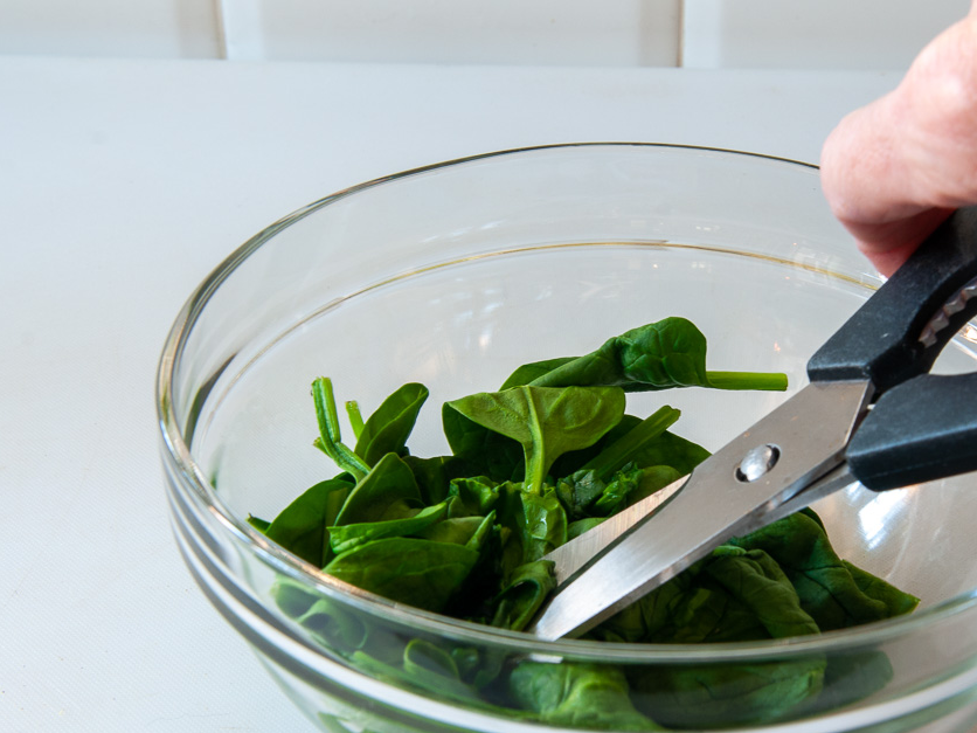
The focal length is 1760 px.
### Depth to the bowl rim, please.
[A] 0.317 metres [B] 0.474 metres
[A] 0.317 metres

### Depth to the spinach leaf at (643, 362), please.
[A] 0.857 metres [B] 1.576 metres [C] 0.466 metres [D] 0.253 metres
[C] 0.466 metres

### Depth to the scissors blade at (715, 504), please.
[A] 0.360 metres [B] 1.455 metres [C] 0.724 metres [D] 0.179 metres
[A] 0.360 metres

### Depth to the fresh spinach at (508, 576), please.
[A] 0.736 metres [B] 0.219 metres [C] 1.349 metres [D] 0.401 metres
[D] 0.401 metres

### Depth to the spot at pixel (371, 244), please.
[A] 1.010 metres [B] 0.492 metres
[B] 0.492 metres

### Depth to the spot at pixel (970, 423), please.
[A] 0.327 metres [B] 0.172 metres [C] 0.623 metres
[A] 0.327 metres

